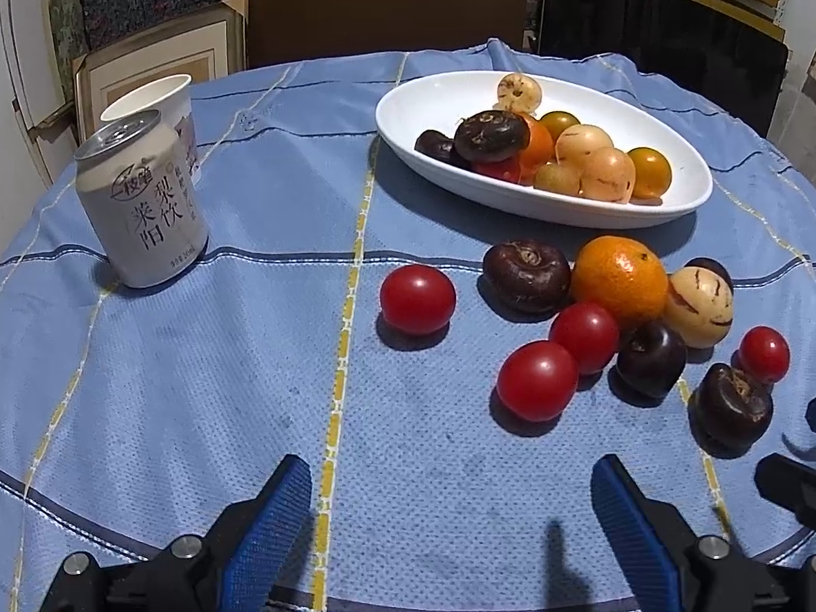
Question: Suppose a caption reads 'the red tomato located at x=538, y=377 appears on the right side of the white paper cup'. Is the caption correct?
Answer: Yes.

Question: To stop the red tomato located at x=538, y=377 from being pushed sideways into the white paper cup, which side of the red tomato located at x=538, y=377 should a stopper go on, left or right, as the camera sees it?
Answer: Left.

